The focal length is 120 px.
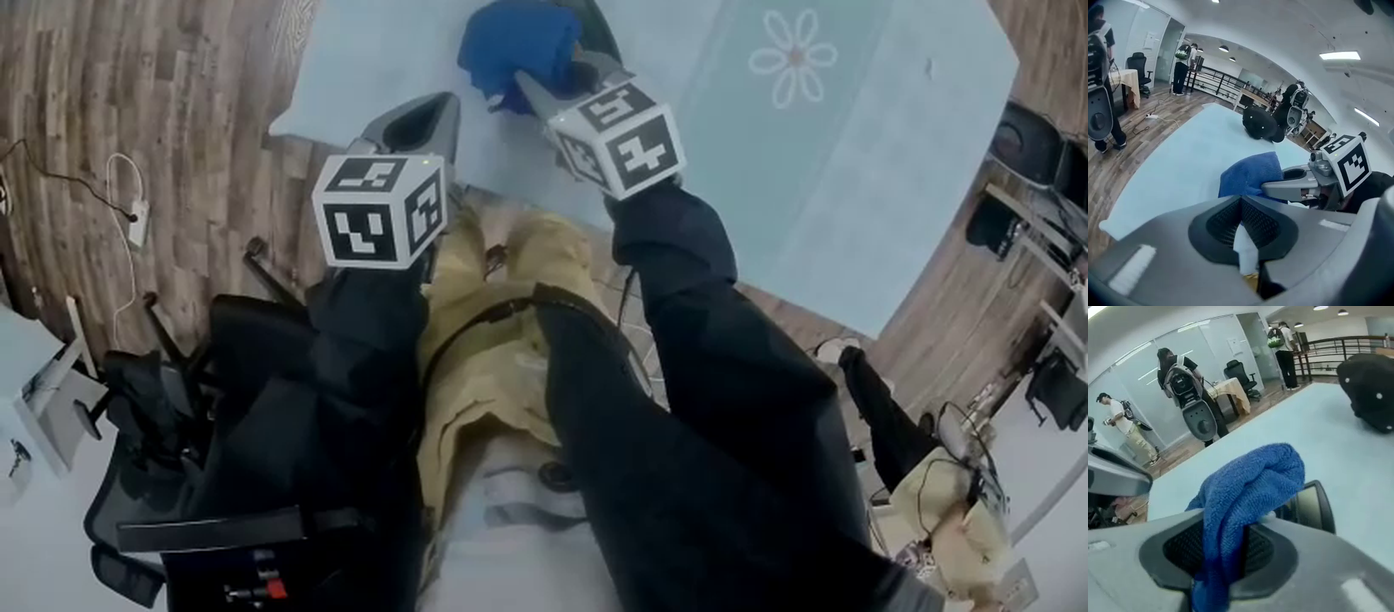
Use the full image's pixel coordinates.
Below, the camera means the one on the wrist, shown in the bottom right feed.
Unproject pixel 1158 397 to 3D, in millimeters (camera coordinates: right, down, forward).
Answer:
(-1810, -1380, 2042)

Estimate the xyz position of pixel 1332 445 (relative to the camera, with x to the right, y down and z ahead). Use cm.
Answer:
(18.4, -2.3, 21.4)

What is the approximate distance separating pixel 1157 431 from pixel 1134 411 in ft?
2.371

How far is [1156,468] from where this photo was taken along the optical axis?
6.863 ft

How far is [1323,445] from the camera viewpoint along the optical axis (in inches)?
8.77

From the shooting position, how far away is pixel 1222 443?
1.107 ft

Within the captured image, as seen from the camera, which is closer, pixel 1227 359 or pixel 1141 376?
pixel 1141 376

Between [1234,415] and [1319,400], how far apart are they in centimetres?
237.5

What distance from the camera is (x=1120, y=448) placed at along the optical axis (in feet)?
6.273

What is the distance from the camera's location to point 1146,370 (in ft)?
5.364

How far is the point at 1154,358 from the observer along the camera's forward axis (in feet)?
5.216

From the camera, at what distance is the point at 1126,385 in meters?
1.530

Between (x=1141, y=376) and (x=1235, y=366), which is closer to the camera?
(x=1141, y=376)

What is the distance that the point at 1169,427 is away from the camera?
2.460 meters

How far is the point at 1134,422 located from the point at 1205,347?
2.387 m

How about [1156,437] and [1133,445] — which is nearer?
[1133,445]

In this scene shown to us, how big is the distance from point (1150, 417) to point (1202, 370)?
1.651m
